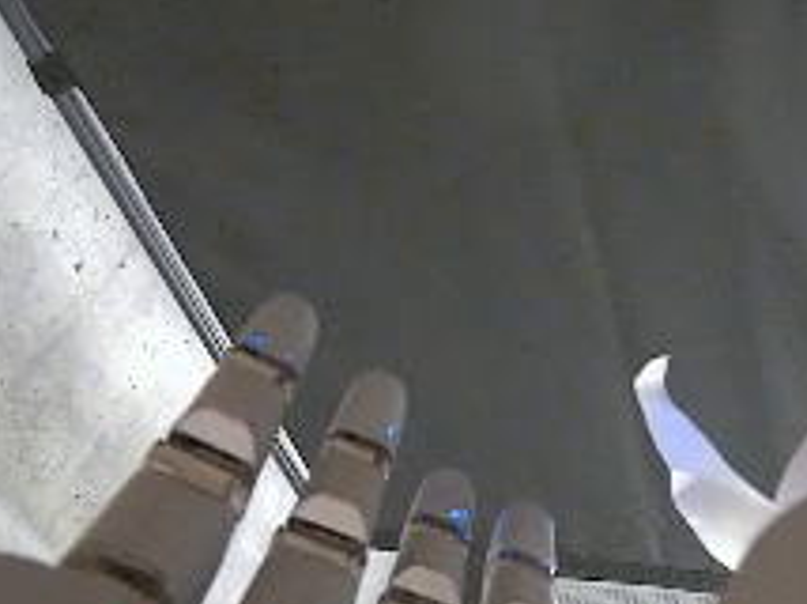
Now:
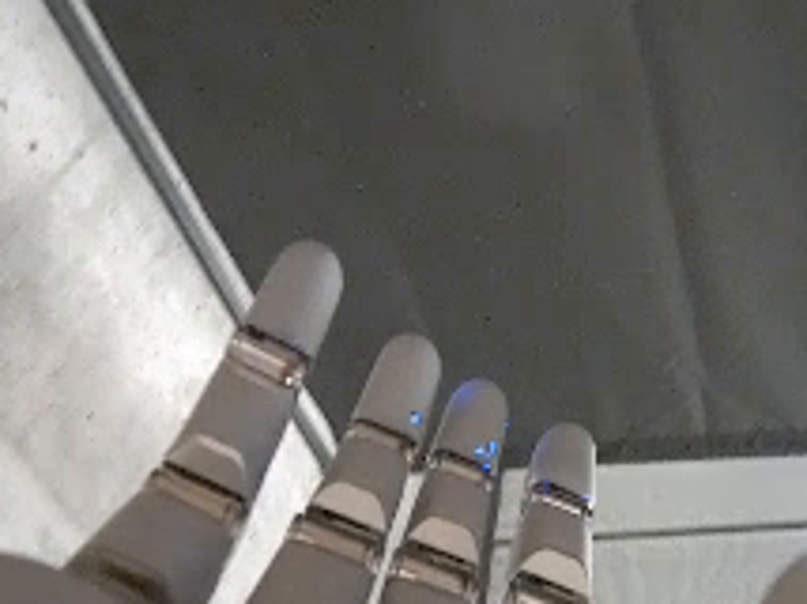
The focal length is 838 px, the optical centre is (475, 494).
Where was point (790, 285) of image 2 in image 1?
out of view
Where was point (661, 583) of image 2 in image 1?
out of view
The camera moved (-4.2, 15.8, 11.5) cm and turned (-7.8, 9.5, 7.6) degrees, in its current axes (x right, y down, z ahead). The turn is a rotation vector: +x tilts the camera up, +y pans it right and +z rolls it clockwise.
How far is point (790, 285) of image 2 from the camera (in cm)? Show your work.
Same point in image 1: out of view, so can't triangulate
Depth ~ 78.3 cm
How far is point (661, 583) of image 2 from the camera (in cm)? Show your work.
Same point in image 1: out of view, so can't triangulate
Depth ~ 133.0 cm
